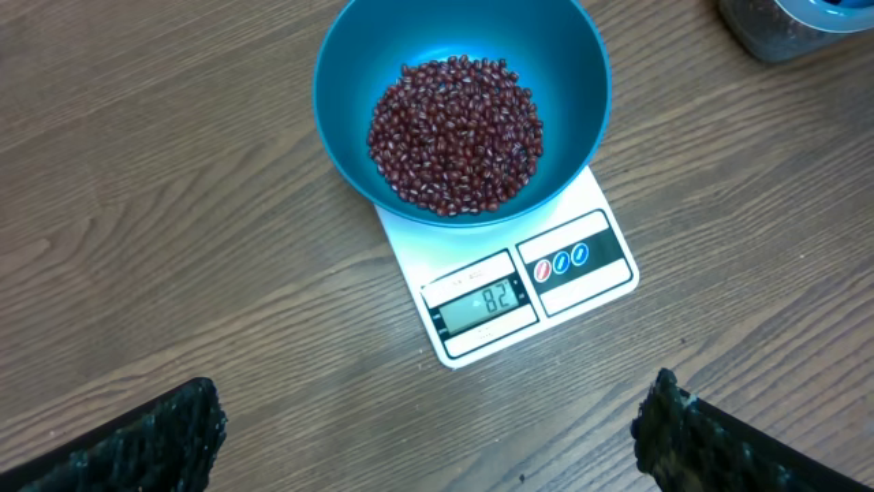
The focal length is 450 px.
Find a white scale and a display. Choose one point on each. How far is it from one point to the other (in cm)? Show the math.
White scale: pixel (508, 278), depth ≈ 31.0 cm
Display: pixel (486, 301), depth ≈ 30.8 cm
Offset across the image ≈ 2.2 cm
Depth offset = 31.0 - 30.8 = 0.2 cm
Distance = √(offset across the image² + depth offset²) = √(2.2² + 0.2²) = 2.2 cm
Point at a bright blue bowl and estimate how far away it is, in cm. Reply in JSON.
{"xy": [387, 33], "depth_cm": 29.2}
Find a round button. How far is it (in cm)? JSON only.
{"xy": [581, 250], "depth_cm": 31.2}
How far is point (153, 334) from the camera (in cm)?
33.0
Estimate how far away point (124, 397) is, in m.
0.322
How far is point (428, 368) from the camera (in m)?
0.318
